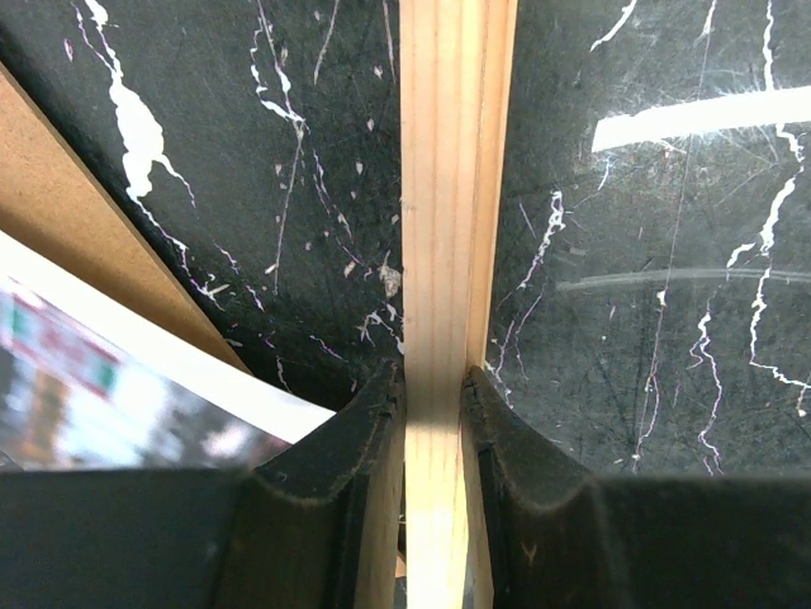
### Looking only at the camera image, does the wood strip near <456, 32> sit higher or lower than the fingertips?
higher

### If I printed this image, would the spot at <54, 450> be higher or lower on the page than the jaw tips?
lower

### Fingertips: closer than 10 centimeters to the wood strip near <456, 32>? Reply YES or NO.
YES

